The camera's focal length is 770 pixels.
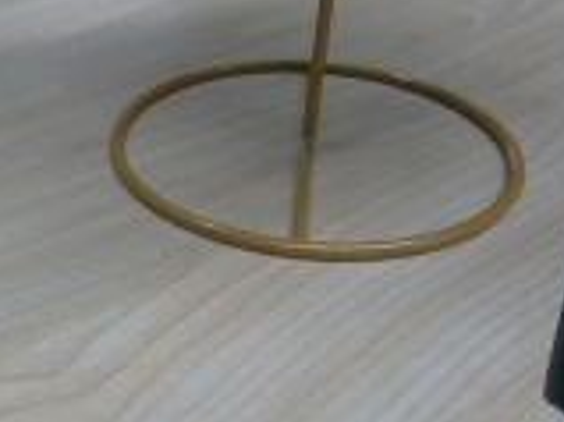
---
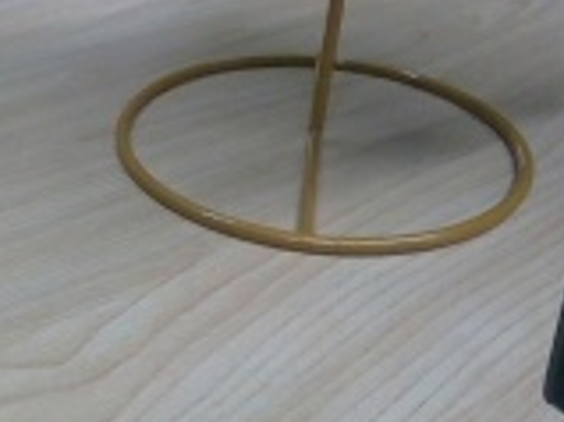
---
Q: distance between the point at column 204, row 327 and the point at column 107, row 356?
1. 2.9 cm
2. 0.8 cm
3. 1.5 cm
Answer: 1.
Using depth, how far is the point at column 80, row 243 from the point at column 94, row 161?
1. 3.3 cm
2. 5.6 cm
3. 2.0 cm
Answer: 2.
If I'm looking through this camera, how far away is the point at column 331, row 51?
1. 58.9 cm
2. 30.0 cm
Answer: 2.
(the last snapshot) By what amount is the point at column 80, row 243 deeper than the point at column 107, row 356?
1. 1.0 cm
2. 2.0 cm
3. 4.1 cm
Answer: 3.
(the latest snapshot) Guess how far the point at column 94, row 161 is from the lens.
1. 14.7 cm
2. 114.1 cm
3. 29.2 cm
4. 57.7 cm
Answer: 3.
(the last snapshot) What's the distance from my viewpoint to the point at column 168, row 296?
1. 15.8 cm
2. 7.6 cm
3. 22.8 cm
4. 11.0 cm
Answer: 3.
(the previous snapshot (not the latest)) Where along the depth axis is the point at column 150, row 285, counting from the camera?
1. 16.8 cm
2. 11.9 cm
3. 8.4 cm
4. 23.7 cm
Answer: 4.
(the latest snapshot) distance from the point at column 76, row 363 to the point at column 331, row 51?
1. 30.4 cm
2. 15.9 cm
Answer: 2.
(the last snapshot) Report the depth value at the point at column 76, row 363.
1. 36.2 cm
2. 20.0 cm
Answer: 2.
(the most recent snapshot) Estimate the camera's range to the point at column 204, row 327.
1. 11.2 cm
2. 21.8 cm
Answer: 2.
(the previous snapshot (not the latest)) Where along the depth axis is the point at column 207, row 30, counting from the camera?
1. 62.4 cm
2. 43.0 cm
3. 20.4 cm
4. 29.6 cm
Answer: 2.
